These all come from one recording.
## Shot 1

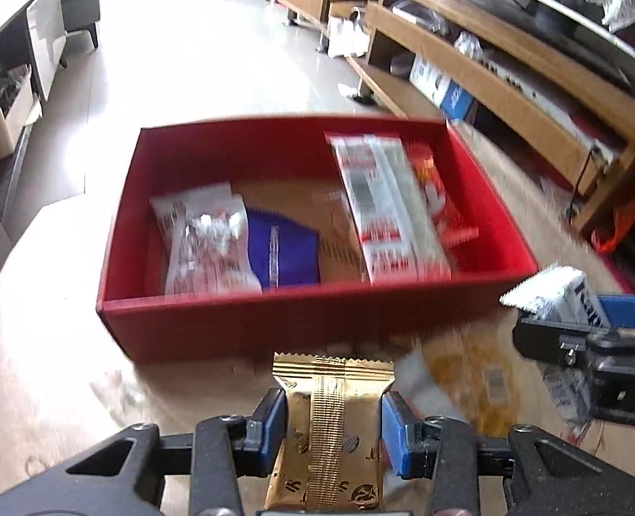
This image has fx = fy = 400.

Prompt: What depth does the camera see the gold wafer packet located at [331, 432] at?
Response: approximately 132mm

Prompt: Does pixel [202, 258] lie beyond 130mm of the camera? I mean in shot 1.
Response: yes

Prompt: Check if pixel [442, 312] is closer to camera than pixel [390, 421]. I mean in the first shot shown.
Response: no

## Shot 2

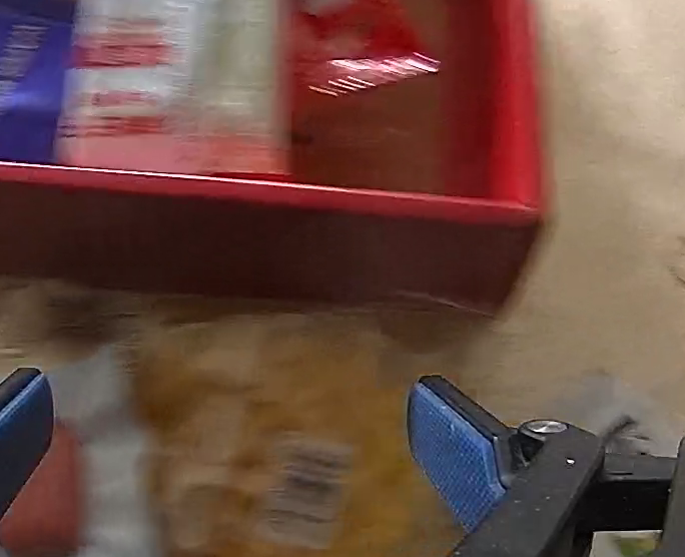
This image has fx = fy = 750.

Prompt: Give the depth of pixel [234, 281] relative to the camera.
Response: approximately 201mm

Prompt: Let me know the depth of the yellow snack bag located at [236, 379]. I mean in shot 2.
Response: approximately 182mm

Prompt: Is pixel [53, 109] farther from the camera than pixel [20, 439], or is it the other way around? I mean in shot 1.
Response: pixel [53, 109]

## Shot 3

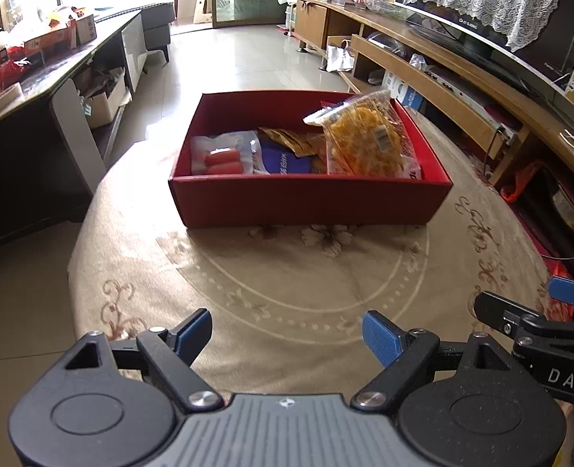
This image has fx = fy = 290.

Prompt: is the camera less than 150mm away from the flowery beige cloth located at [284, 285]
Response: no

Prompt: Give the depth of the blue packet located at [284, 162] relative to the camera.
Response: approximately 326mm

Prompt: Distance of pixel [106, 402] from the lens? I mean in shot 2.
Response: approximately 182mm

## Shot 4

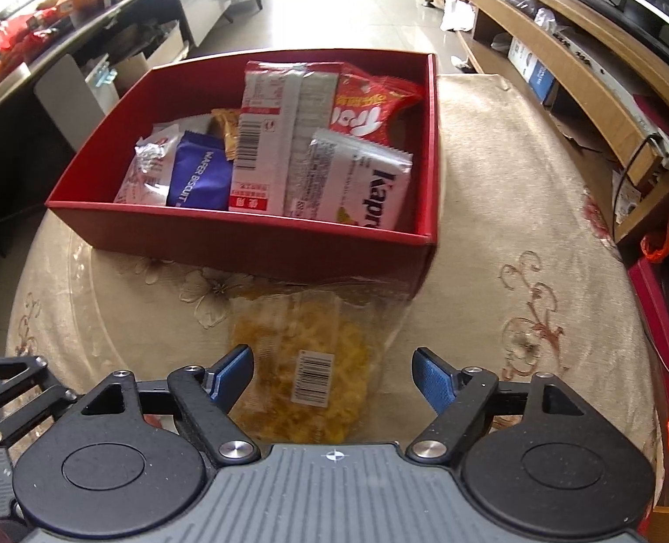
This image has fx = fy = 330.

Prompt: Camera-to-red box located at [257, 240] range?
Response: approximately 163mm

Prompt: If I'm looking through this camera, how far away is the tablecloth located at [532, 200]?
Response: approximately 219mm

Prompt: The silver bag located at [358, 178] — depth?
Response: approximately 168mm

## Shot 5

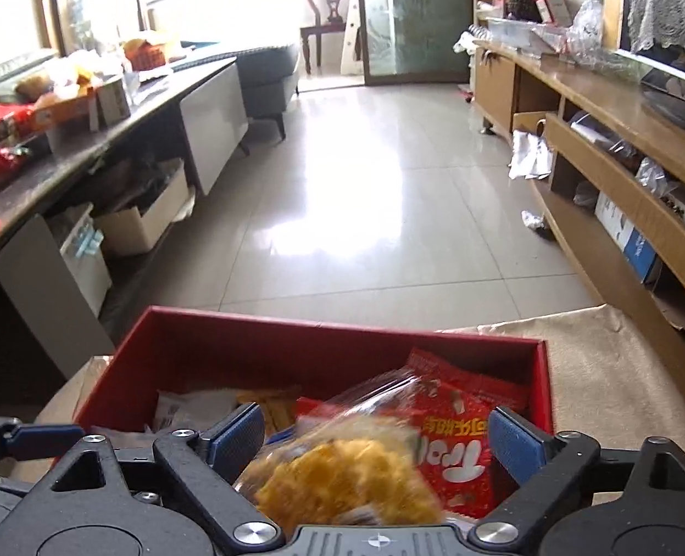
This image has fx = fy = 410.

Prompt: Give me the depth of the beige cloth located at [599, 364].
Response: approximately 268mm

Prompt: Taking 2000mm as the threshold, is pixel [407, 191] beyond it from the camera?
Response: no

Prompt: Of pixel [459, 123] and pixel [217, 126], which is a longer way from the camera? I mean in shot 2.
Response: pixel [459, 123]

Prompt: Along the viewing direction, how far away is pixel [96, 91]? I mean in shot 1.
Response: approximately 1027mm

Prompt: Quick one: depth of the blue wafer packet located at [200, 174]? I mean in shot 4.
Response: approximately 231mm

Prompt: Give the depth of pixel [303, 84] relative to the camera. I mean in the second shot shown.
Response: approximately 193mm

